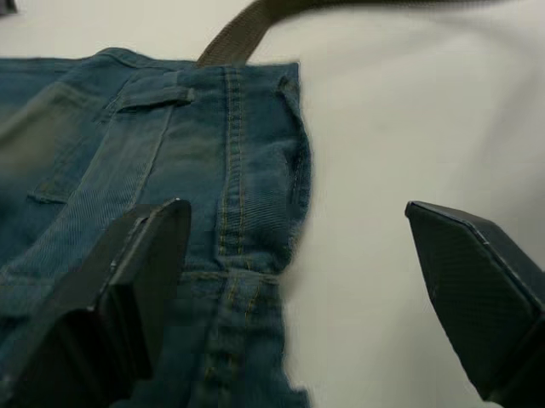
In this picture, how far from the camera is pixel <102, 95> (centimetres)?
25.9 centimetres
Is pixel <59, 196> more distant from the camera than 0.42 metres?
No
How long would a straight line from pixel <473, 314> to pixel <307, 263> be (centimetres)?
7.8 centimetres
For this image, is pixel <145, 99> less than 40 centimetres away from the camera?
Yes
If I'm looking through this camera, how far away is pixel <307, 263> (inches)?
5.6 inches
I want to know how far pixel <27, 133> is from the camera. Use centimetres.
23.6 centimetres
